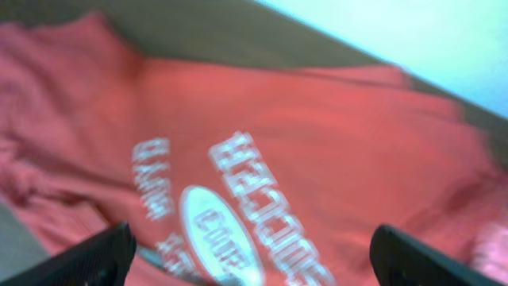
In the pointing direction, the distance still to close between the jaws and the cloth @ 252,164 is 24.0 cm.
